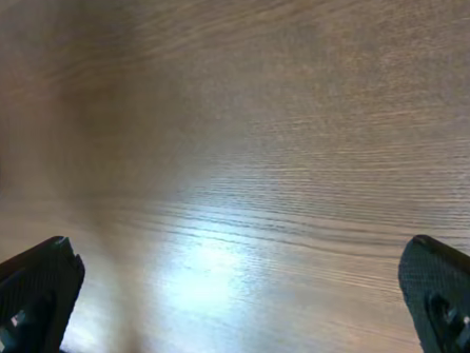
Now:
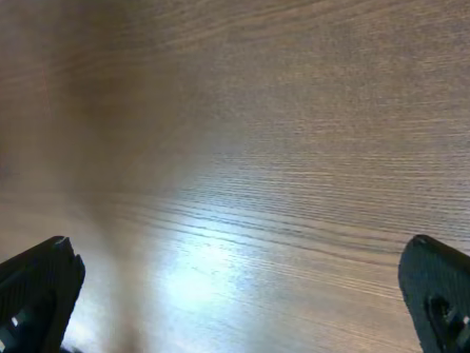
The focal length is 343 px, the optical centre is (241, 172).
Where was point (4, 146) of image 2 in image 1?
[5, 158]
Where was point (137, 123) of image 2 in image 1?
[126, 129]
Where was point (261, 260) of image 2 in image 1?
[249, 257]
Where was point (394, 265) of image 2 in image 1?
[375, 255]
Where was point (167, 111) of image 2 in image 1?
[153, 116]
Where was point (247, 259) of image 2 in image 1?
[236, 257]
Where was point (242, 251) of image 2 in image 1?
[231, 248]
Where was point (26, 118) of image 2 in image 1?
[24, 129]
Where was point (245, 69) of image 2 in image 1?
[222, 72]
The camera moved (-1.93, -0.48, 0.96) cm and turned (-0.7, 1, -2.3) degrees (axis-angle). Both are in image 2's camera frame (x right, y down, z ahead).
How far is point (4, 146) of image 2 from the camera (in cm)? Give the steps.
Same point in image 1: (5, 158)
Lens distortion: small
Without the rotation = (5, 158) rotated by (0.7, -1, 2.3) degrees = (-3, 144)
Disparity in x = -3 - 4 = -7 px, too small to triangulate
Depth by eye ≈ 51.7 cm
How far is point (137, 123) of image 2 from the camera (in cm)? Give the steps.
Same point in image 1: (126, 129)
Lens distortion: small
Without the rotation = (126, 129) rotated by (0.7, -1, 2.3) degrees = (121, 120)
Disparity in x = 121 - 137 = -16 px
Pixels from centre = 121 - 241 = -120 px
Depth = (focal length × move right - pixels from centre × move ahead) / disparity = (343 × (-1.93) - (-120) × 0.96) / (-16) = (-661.99 - (-115.2)) / (-16) = -546.79 / (-16) = 34.2 cm
